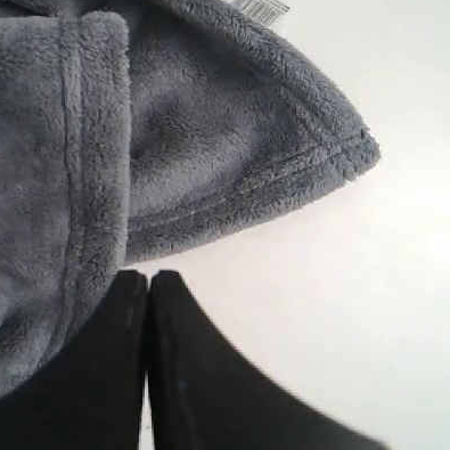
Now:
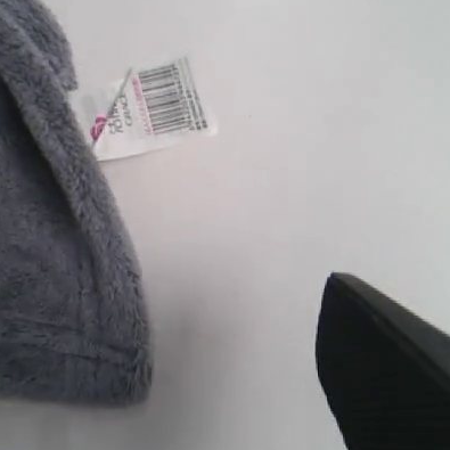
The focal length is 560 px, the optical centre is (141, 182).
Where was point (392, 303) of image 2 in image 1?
on the gripper
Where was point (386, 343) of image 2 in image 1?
on the gripper
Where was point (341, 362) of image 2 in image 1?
on the gripper
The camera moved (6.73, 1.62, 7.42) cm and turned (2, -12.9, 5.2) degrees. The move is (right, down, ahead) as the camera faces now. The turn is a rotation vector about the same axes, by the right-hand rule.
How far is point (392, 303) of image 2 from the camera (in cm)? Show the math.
Match in image 1: it moves with the camera, so can't triangulate
Estimated depth ≈ 10.2 cm
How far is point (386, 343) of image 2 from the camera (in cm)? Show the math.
Match in image 1: it moves with the camera, so can't triangulate
Estimated depth ≈ 9.2 cm
